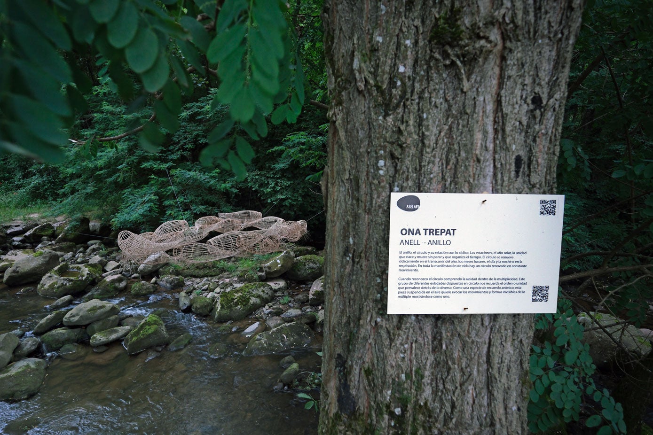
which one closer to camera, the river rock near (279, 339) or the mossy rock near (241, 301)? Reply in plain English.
Comparing the river rock near (279, 339) with the mossy rock near (241, 301), the nearer to the camera is the river rock.
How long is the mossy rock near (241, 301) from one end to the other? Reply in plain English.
A ruler laid along the mossy rock near (241, 301) would read about 0.72m.
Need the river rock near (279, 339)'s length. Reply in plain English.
Tip to tip, the river rock near (279, 339) measures about 0.70m.
